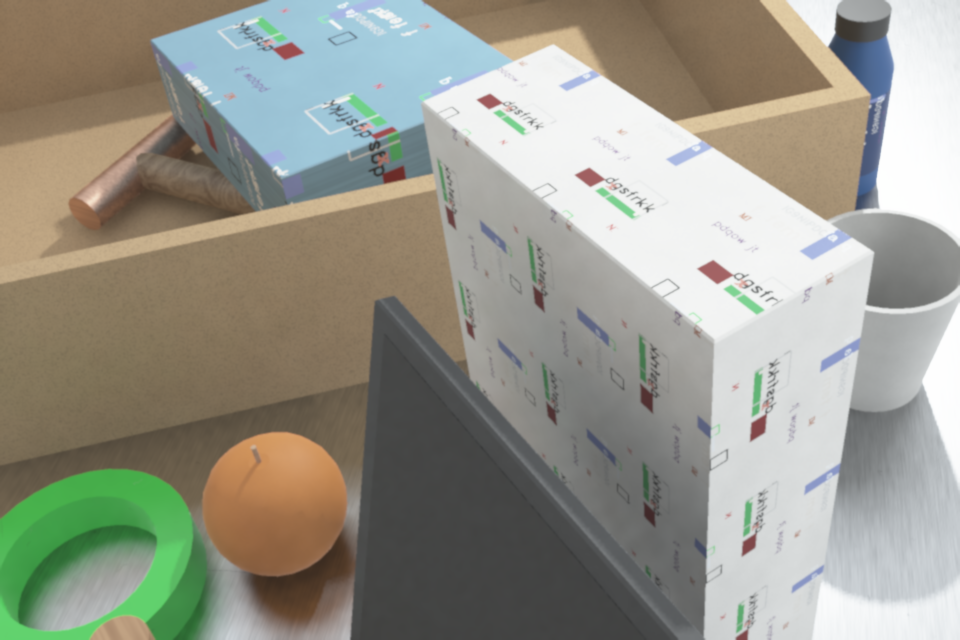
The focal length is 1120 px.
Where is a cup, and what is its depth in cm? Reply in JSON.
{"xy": [901, 282], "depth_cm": 57.7}
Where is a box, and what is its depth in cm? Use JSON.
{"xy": [316, 92], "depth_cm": 68.1}
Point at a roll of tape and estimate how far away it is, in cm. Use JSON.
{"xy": [95, 510], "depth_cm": 56.6}
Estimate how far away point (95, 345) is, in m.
0.574
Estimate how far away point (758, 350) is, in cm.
31.6
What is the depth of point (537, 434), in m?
0.461
